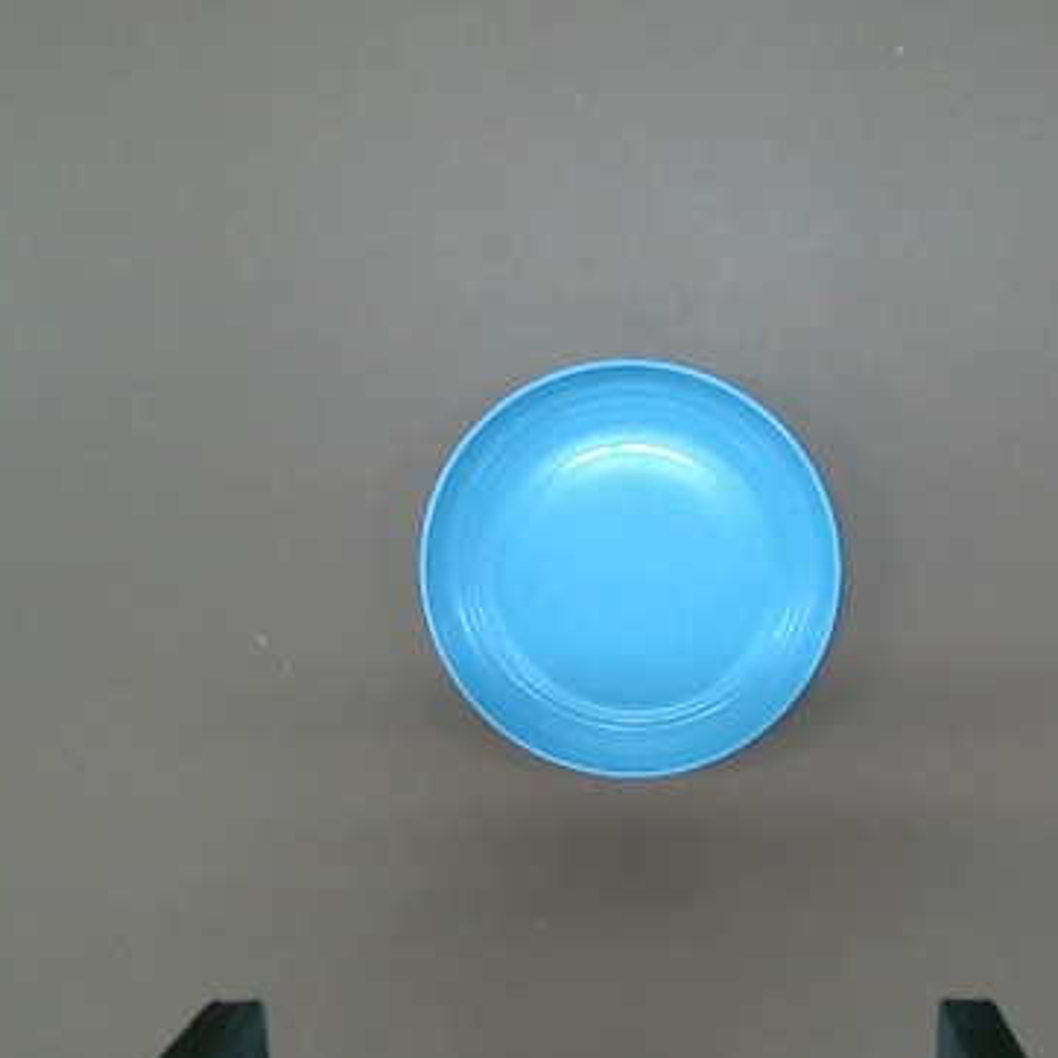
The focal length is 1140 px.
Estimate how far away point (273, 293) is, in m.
0.54
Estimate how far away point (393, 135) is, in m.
0.53
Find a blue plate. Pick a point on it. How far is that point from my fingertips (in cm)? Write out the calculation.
Where the fingertips would meet: at (607, 1025), depth ≈ 16.4 cm
Blue plate: at (626, 533), depth ≈ 54.7 cm
Ahead = object depth − fingertip depth = 54.7 − 16.4 = 38.3 cm
Right of the fingertips ≈ -1.4 cm
Down from the fingertips ≈ -9.3 cm
Total distance = √(ahead² + right² + down²) = √(38.3² + (-1.4)² + (-9.3)²) = 39.4 cm
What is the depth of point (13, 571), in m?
0.56
